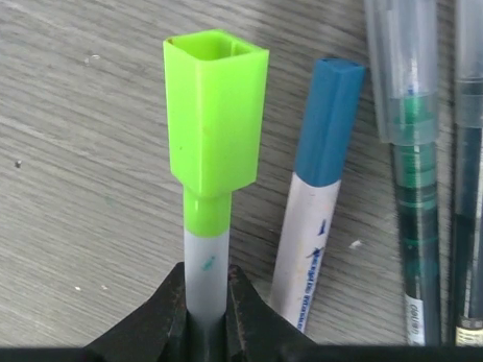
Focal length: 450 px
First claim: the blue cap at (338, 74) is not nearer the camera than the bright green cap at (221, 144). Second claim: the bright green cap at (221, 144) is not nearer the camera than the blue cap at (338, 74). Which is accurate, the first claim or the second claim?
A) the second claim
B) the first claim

B

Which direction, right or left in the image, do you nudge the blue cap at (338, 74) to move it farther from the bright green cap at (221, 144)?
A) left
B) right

B

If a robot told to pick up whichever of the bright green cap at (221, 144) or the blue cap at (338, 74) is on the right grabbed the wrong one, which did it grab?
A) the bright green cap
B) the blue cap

A

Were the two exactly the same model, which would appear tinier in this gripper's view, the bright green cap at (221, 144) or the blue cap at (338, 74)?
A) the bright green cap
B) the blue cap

B

